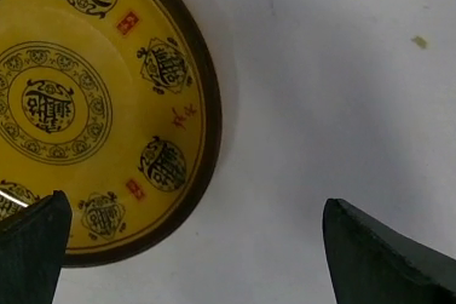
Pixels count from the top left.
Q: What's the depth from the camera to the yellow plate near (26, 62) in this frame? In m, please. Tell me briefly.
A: 0.191 m from the camera.
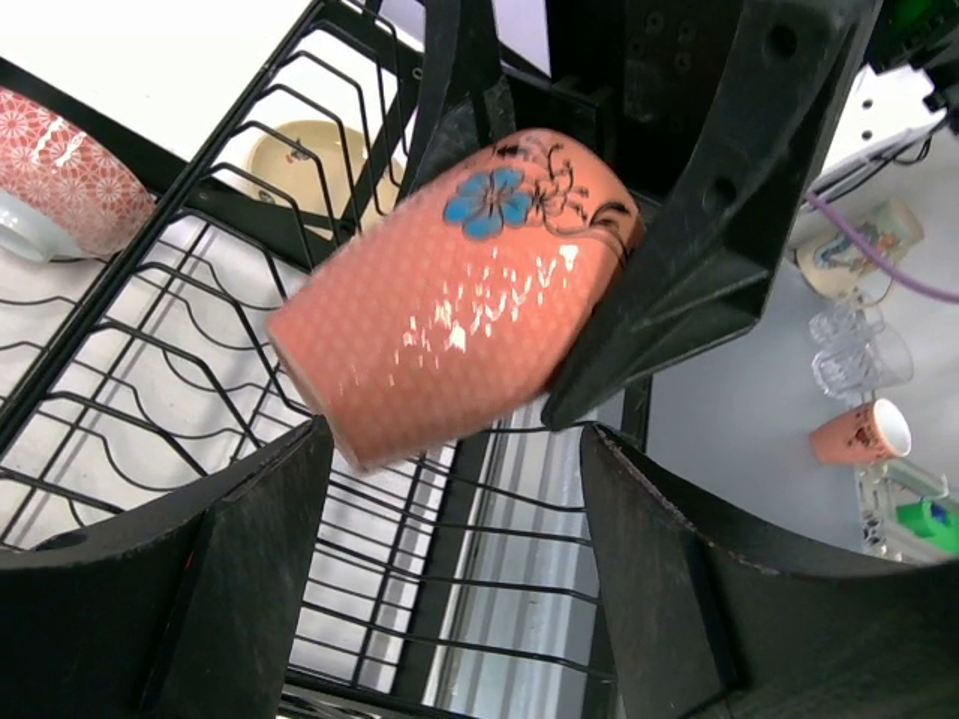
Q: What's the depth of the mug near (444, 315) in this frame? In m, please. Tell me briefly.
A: 0.154 m from the camera.
